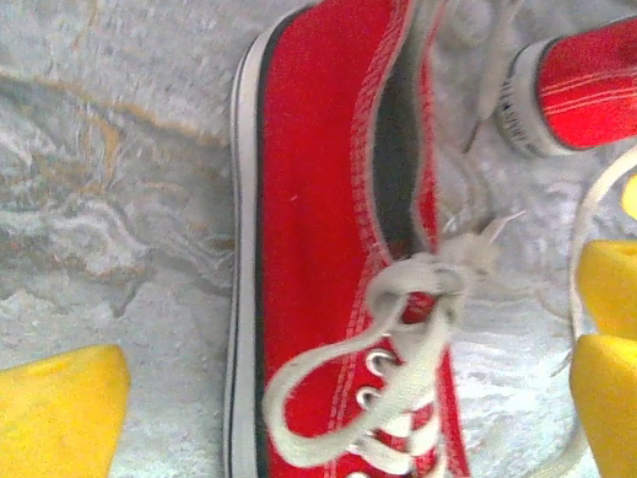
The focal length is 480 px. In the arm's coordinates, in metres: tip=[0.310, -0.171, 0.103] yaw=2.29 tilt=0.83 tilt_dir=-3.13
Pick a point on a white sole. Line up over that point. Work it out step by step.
White sole: pixel (241, 449)
Where the gripper would land: (196, 319)
Error right in the image ≈ 0.011 m
Error up in the image ≈ -0.040 m
Image right, in the arm's axes = (cos(yaw), sin(yaw)) = (cos(2.29), sin(2.29)) = (-0.659, 0.752)
Image up, in the arm's axes = (-sin(yaw), cos(yaw)) = (-0.752, -0.659)
Move = error right × image right + error up × image up = 0.011 × (-0.659, 0.752) + (-0.040) × (-0.752, -0.659) = (0.023, 0.035) m
New position = tip + move = (0.310, -0.171) + (0.023, 0.035) = (0.333, -0.136) m
Distance to move = √(0.023² + 0.035²) = 0.042 m
Lined up before the move (within 0.02 m)? 0.042 ≥ 0.02, so no
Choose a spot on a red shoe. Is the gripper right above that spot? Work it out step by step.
Red shoe: pixel (334, 138)
Where the gripper would land: (196, 319)
Error right in the image ≈ 0.022 m
Error up in the image ≈ 0.055 m
Image right, in the arm's axes = (cos(yaw), sin(yaw)) = (cos(2.29), sin(2.29)) = (-0.659, 0.752)
Image up, in the arm's axes = (-sin(yaw), cos(yaw)) = (-0.752, -0.659)
Move = error right × image right + error up × image up = 0.022 × (-0.659, 0.752) + 0.055 × (-0.752, -0.659) = (-0.056, -0.020) m
New position = tip + move = (0.310, -0.171) + (-0.056, -0.020) = (0.254, -0.191) m
Distance to move = √((-0.056)² + (-0.020)²) = 0.059 m
Lined up (within 0.02 m)? 0.059 ≥ 0.02, so no
